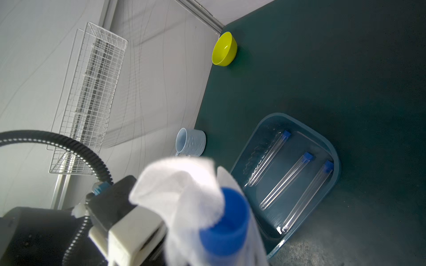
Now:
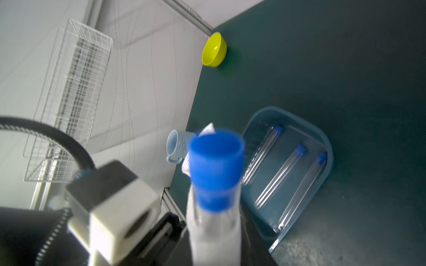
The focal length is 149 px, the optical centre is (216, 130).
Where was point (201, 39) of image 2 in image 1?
[212, 37]
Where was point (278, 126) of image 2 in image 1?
[286, 131]
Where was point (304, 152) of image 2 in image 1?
[311, 159]
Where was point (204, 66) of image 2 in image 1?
[213, 65]
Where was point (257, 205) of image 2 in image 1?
[262, 207]
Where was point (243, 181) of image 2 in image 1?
[250, 183]
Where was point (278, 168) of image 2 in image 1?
[285, 172]
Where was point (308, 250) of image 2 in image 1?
[310, 254]
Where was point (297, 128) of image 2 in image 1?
[305, 134]
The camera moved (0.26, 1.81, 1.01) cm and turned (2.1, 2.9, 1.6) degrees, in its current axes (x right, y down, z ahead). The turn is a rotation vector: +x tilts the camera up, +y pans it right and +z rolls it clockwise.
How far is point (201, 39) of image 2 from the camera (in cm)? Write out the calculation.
Match in image 1: (212, 37)
Lens distortion: small, but non-square pixels can throw off triangulation
Depth by eye ≈ 67.9 cm
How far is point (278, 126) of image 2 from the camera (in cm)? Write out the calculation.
Match in image 1: (286, 131)
Lens distortion: small
With the camera's turn undone = (286, 131) rotated by (-2.1, -2.9, -1.6) degrees = (277, 135)
Shift in y = 135 - 126 = 9 px, too small to triangulate
Depth by eye ≈ 32.9 cm
